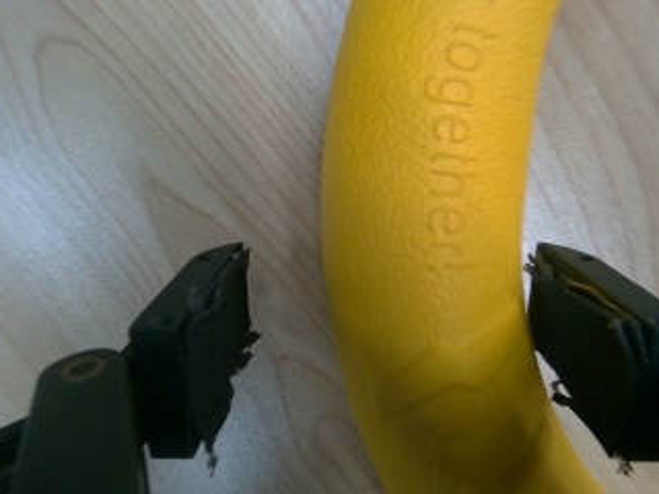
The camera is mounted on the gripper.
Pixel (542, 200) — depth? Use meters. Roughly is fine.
0.12 m.
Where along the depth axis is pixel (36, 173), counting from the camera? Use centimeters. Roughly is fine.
12 cm.
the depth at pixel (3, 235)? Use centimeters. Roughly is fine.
12 cm.
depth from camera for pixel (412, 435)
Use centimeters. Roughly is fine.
9 cm.
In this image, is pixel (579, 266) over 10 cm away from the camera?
No.
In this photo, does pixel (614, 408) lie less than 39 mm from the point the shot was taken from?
No.
